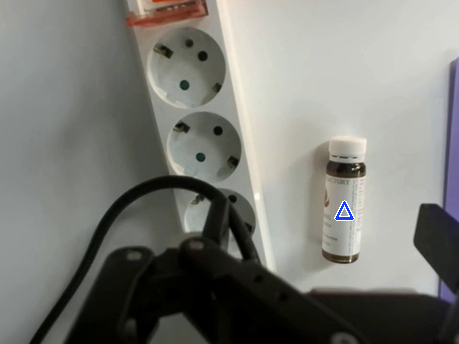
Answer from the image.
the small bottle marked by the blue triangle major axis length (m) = 0.08
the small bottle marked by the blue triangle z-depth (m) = 0.21
